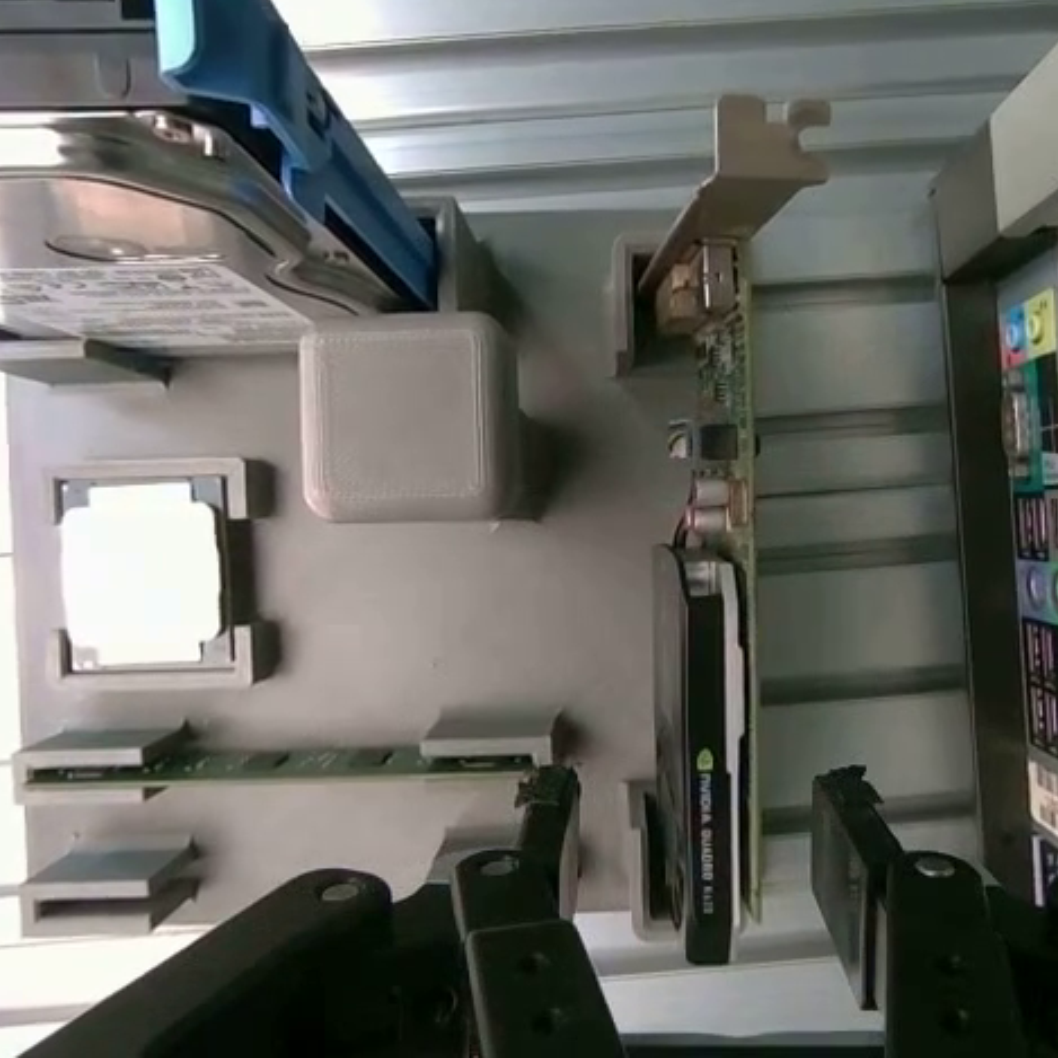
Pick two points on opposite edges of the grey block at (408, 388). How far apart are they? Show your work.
Physical size ~ 2.8 cm
Edges: (407, 315), (412, 521)
Size in pixels = sqrt((412 - 407)**2 + (521 - 315)**2) = 206 px
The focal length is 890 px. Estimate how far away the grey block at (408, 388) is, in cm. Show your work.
Distance from the camera = focal length * physical size / size in pixels = 890 * 2.8 / 206 = 12.1 cm
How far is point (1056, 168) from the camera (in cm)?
18.4
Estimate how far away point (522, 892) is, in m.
0.10
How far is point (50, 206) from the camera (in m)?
0.13
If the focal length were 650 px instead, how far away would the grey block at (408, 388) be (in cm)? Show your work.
Distance from the camera = focal length * physical size / size in pixels = 650 * 2.8 / 206 = 8.8 cm
